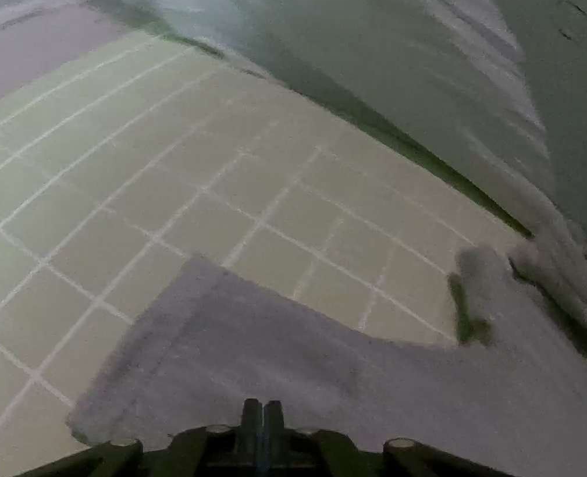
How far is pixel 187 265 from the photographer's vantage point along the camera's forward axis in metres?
0.211

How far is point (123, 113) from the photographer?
270 millimetres

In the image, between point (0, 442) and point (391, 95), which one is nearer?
point (0, 442)

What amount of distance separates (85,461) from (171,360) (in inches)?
4.18

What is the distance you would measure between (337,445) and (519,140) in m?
0.278

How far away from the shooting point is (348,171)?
0.970ft

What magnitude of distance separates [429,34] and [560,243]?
166 millimetres

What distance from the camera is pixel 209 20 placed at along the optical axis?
13.00 inches

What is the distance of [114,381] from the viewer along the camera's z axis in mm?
163

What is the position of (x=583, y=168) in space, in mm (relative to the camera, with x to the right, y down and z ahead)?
(216, -58, 267)

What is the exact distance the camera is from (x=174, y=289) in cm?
20.0

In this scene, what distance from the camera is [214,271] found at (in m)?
0.213

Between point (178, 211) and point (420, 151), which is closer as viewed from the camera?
point (178, 211)

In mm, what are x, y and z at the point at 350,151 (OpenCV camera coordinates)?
(42, -64, 311)

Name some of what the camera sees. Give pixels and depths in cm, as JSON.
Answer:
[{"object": "flat grey garment", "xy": [382, 385], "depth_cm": 19.8}]

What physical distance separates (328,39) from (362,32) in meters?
0.027

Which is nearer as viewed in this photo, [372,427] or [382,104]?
[372,427]

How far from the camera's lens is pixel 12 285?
0.572 ft
